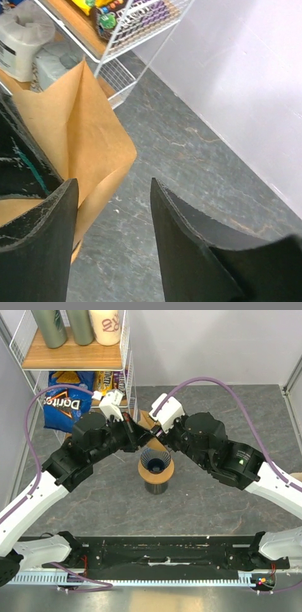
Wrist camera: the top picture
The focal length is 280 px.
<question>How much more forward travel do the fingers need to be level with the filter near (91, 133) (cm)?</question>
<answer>2.3 cm</answer>
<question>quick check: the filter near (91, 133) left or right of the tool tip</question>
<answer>Left</answer>
